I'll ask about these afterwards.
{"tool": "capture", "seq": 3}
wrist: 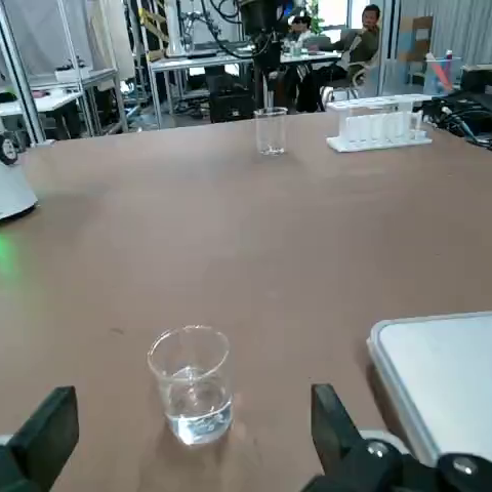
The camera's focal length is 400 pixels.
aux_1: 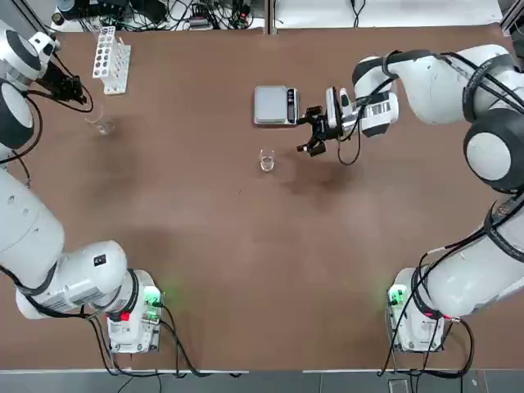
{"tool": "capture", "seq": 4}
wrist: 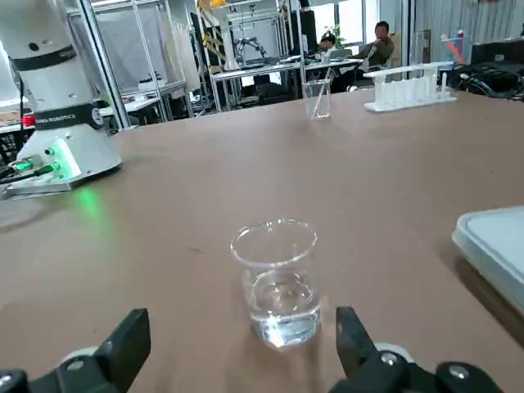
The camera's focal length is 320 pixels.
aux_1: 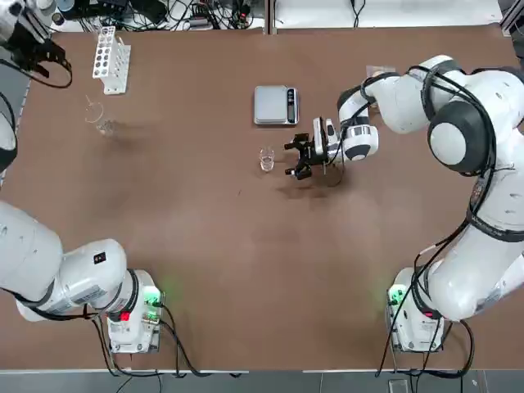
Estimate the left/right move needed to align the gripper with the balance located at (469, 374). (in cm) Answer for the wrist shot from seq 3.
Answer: Right 19.0cm
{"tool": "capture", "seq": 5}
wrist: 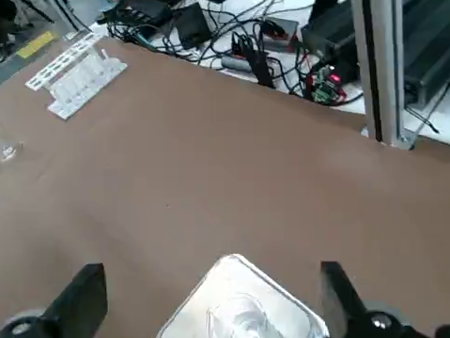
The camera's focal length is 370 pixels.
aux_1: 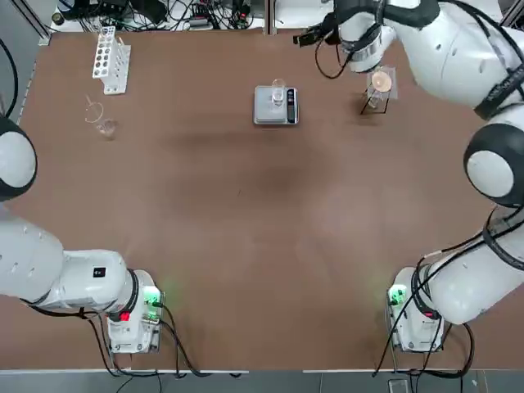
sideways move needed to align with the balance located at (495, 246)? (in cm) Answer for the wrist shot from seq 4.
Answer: Right 17.5cm
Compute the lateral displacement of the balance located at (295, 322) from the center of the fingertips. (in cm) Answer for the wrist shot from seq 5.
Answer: Right 7.1cm
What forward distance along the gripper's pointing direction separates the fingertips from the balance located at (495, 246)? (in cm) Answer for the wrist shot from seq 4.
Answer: About 7.2cm
